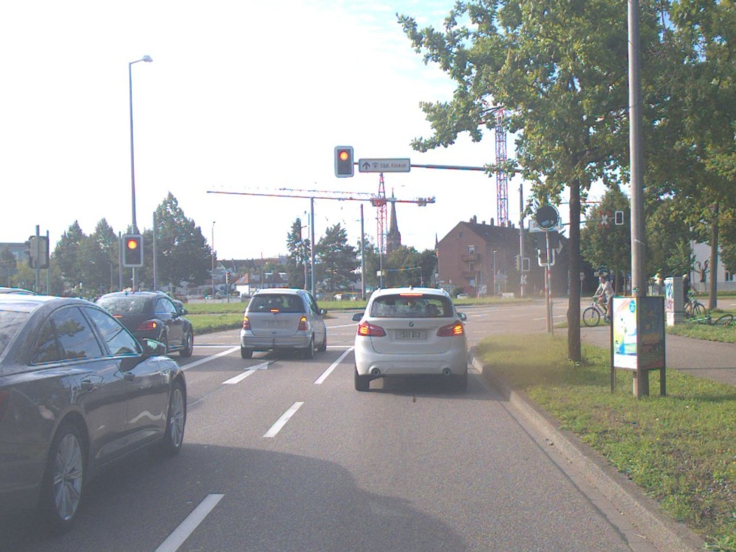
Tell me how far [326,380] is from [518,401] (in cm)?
471

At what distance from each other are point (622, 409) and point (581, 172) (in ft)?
21.3

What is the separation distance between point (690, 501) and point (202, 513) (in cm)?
332

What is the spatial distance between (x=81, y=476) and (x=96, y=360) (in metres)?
0.94

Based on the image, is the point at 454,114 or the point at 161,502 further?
the point at 454,114

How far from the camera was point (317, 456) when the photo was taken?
8817 mm

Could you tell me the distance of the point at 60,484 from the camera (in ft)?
18.9

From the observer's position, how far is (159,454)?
8523mm

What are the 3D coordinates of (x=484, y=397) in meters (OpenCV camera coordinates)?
(1.71, 1.70, 13.73)

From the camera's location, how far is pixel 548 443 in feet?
31.5

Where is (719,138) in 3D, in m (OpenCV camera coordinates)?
(5.95, -2.22, 15.69)

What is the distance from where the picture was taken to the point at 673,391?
1227 centimetres

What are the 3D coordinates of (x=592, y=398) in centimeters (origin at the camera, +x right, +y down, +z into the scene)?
(283, 147, 1168)

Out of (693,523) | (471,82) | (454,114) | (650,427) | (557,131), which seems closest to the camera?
(693,523)

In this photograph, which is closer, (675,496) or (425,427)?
(675,496)

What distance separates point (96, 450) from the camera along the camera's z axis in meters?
6.81

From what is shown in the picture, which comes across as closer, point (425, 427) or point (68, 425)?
point (68, 425)

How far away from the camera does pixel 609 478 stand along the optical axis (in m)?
7.18

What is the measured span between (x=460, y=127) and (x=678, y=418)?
30.8ft

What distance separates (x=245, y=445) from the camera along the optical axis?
31.2ft

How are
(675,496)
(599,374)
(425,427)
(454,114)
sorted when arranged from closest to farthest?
(675,496) → (425,427) → (599,374) → (454,114)

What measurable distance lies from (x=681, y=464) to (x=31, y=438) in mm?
4762

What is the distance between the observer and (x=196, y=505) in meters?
6.78
